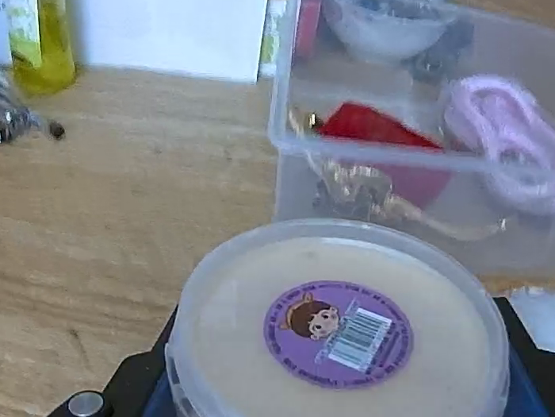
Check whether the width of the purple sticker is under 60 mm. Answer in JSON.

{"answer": true}

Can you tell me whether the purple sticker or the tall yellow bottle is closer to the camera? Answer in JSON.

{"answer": "purple sticker"}

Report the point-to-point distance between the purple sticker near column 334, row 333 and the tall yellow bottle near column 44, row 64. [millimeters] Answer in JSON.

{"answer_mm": 267}

